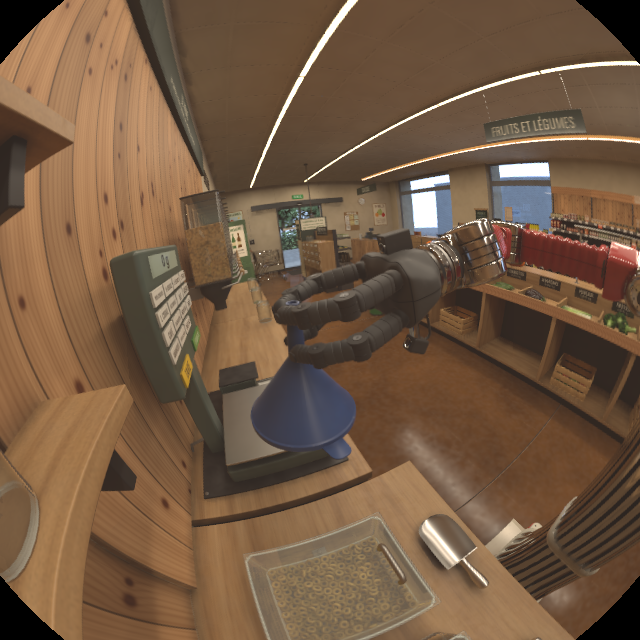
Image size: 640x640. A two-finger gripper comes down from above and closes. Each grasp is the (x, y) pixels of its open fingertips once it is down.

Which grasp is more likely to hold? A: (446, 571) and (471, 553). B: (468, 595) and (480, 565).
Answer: B

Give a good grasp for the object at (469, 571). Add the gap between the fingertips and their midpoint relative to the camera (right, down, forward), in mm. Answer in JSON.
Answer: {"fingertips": [[455, 576], [486, 573]], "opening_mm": 66, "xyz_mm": [286, 482, 217]}

